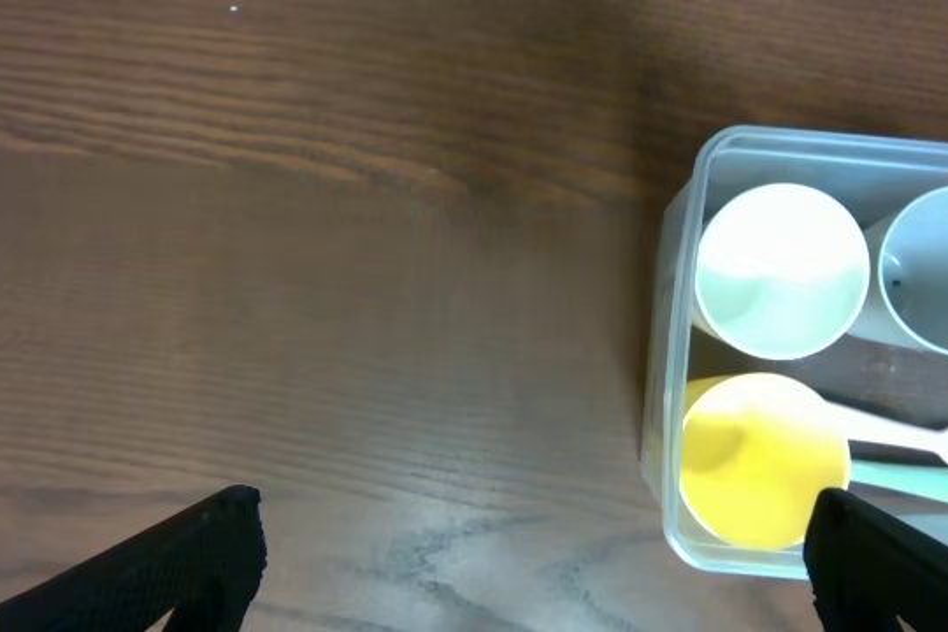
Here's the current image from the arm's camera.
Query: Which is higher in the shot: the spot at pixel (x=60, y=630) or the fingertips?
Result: the fingertips
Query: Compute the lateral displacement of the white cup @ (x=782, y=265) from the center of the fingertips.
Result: right by 0.110 meters
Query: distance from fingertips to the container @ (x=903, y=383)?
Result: 0.323 meters
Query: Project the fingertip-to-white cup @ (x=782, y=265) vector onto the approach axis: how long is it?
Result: 0.160 meters
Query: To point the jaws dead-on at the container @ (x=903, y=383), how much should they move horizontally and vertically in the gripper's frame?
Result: right by 0.220 meters; down by 0.109 meters
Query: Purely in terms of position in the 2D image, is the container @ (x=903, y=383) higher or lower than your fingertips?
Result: higher
